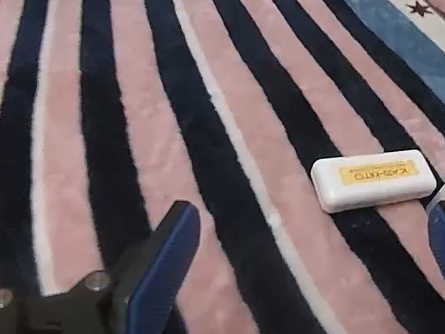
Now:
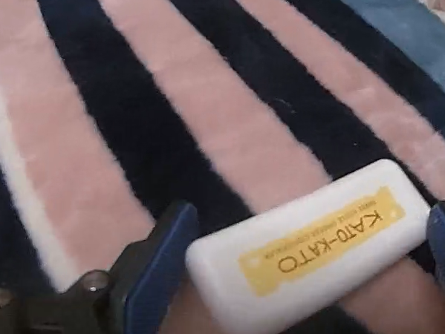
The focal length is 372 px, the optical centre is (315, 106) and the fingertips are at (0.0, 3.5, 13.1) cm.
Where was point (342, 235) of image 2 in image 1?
[386, 172]
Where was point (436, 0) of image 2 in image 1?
out of view
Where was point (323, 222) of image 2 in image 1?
[378, 165]
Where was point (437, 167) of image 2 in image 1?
out of view
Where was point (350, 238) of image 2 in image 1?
[390, 175]
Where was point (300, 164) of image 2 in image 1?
[373, 145]
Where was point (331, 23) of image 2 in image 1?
[402, 81]
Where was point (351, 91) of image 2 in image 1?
[406, 119]
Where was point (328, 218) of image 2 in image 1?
[381, 164]
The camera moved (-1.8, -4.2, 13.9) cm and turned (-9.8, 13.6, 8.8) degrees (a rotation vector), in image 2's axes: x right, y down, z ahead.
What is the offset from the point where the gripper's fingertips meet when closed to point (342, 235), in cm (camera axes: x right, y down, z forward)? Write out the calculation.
Same point in image 1: (386, 172)
Lens distortion: small
With the camera's turn undone = (386, 172) rotated by (9.8, -13.6, -8.8) degrees = (301, 102)
Parallax in y = 102 - 235 = -133 px
Pixels from centre = 102 - 106 = -4 px
Depth = (focal length * move down - pixels from centre * move ahead) / parallax = (372 * (-4.2) - (-4) * 13.9) / (-133) = (-1562.4 - (-55.6)) / (-133) = -1506.8 / (-133) = 11.3 cm
Right of the camera ~ 0.9 cm
Down from the camera ~ 4.1 cm
Offset = (right, down, depth) - fingertips = (0.9, 4.1, 11.3) - (0.0, 3.5, 13.1) = (0.9, 0.6, -1.8) cm
Between the fingers? yes
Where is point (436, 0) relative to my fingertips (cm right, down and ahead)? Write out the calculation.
Same point in image 1: out of view, so can't triangulate
Depth by eye ~ 25.9 cm
Right of the camera ~ 9.1 cm
Down from the camera ~ -7.9 cm
Offset = (right, down, depth) - fingertips = (9.1, -7.9, 25.9) - (0.0, 3.5, 13.1) = (9.1, -11.4, 12.8) cm
Between the fingers? no
